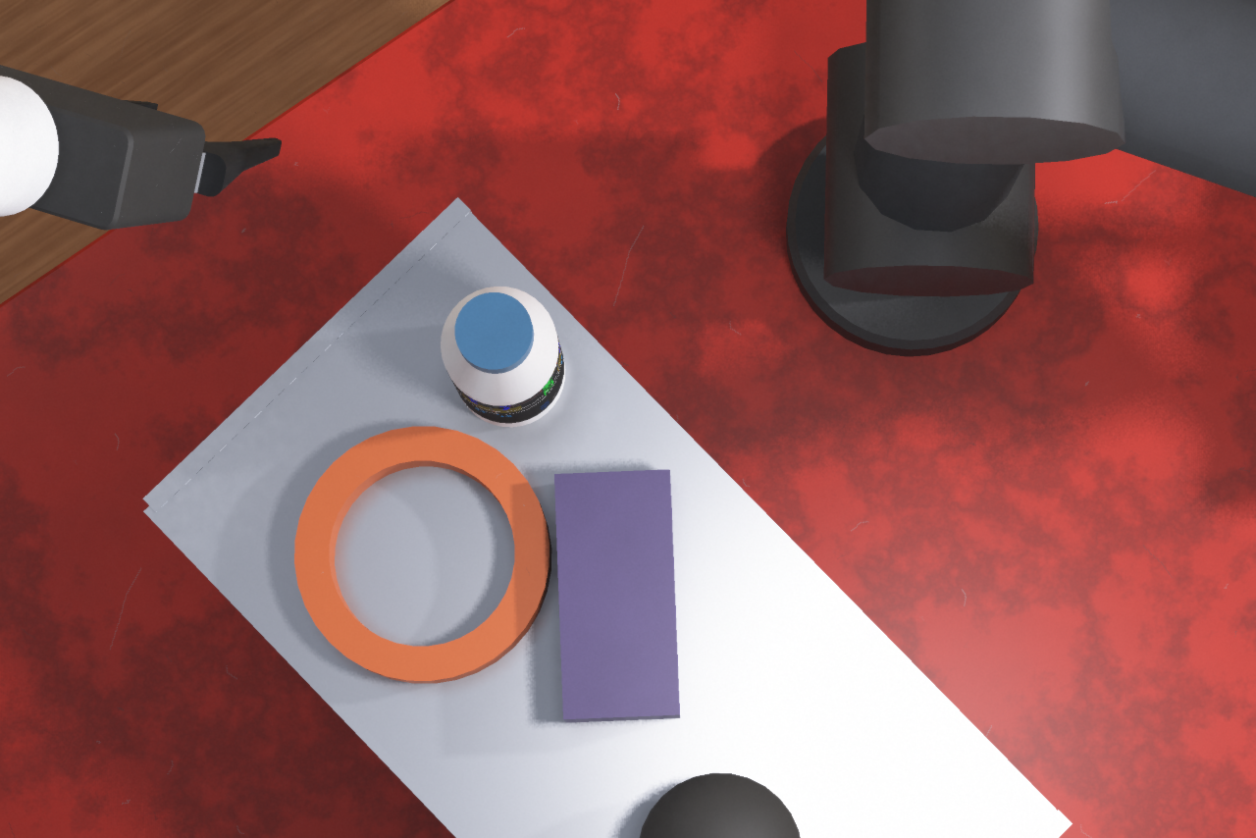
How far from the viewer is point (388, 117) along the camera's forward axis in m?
1.947

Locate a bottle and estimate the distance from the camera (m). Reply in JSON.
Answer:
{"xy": [503, 356], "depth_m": 1.487}

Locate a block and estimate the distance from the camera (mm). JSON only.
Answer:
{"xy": [616, 596], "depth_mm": 1565}

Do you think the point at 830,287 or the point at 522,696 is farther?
the point at 830,287

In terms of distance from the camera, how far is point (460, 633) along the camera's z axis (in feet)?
5.256

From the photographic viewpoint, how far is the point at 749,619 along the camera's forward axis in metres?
1.600

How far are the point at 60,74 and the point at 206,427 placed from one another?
69.5cm

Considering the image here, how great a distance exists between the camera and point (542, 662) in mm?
1600

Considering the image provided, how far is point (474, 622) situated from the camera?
160.2 centimetres

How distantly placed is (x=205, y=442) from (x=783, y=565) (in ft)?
0.805

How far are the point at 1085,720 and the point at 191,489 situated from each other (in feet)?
1.692

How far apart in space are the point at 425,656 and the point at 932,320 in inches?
16.48

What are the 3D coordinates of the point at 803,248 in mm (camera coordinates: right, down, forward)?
(86, -83, 1900)

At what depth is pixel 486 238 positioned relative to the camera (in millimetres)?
1621

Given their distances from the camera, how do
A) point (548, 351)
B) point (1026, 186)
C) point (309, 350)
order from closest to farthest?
point (548, 351) → point (309, 350) → point (1026, 186)

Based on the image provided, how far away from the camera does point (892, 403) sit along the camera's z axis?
1.926 m

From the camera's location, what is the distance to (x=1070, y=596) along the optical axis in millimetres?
1913

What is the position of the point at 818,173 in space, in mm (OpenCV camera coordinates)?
(94, -121, 1904)

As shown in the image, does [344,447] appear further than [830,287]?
No
